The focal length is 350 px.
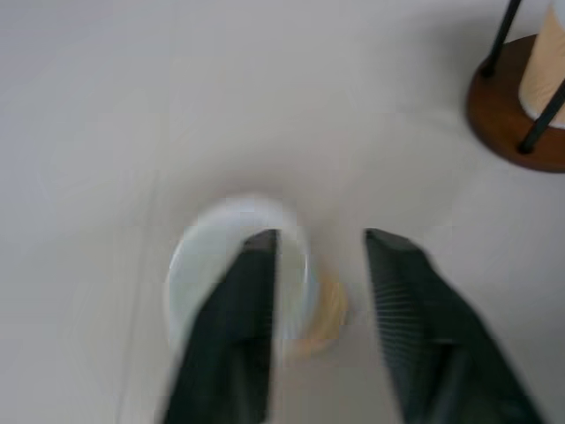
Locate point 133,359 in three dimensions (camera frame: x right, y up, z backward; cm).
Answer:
(-11.2, -11.0, -25.9)

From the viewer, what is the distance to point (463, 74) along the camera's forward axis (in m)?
0.258

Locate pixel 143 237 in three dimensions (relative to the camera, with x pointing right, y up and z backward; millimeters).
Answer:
(-118, -20, -294)

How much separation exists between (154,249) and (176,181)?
0.061 metres

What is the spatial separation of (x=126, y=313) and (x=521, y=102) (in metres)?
0.325

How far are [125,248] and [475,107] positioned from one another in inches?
11.46

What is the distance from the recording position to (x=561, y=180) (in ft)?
0.716

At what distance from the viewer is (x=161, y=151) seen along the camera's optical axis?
0.321m

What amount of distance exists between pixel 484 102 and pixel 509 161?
4.4 cm

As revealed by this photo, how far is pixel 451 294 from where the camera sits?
0.071 m

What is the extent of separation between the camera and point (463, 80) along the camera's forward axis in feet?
0.839

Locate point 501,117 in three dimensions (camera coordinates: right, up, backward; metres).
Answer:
(0.147, 0.065, -0.230)

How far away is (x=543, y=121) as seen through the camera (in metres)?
0.190

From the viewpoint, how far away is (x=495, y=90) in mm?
237

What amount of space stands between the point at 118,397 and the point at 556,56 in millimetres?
353

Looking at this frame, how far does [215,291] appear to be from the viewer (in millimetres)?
71

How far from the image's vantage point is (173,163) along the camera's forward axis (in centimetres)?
31.1
